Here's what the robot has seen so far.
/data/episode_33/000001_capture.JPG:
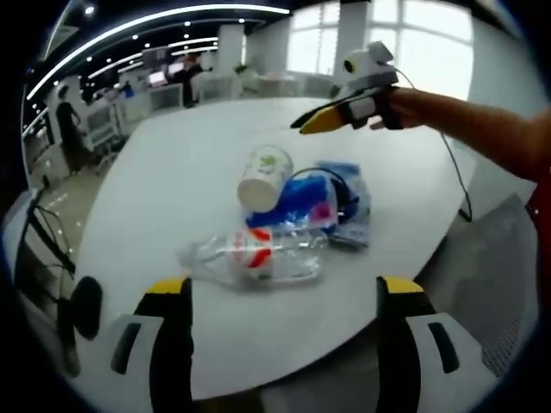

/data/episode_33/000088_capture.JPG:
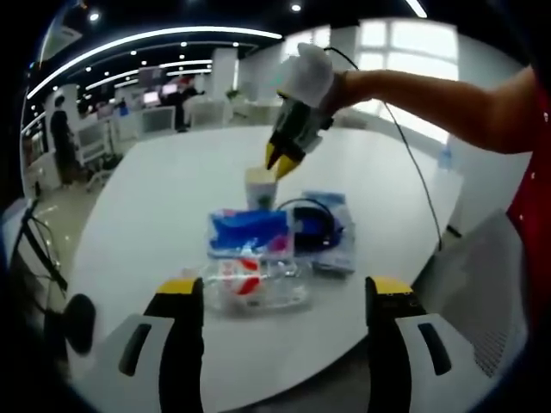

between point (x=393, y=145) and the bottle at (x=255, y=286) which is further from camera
point (x=393, y=145)
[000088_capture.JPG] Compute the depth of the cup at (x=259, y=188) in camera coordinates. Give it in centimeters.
31.6
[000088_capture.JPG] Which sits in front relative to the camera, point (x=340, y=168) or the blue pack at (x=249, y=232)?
blue pack at (x=249, y=232)
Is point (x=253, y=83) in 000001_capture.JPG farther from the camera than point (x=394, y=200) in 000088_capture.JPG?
Yes.
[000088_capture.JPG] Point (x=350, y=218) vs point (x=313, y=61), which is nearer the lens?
point (x=313, y=61)
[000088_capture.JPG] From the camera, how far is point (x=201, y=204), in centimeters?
37.0
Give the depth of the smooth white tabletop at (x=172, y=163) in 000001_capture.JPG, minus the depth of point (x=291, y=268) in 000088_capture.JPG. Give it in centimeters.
15.2
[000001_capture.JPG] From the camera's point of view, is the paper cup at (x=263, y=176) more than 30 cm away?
No.
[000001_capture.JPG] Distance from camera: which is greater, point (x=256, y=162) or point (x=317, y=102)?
point (x=317, y=102)
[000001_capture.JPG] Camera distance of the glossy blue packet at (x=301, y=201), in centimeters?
25.2
